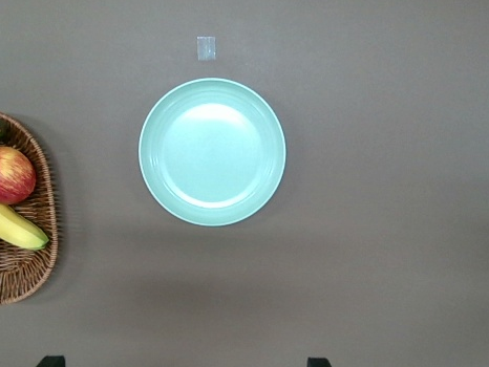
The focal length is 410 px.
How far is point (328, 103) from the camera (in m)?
0.556
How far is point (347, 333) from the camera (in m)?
0.614
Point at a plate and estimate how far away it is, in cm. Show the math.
Position in the image: (213, 150)
Endpoints: (139, 152), (285, 152)
Apparent span = 285 − 139 = 146 px
Physical span ≈ 19.8 cm
Depth = focal length × physical span ÷ apparent span = 410 × 19.8 ÷ 146 = 55.6 cm
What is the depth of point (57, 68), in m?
0.556
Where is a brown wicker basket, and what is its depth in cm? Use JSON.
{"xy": [13, 273], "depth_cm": 60.0}
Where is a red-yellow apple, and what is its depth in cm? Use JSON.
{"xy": [3, 176], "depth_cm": 50.5}
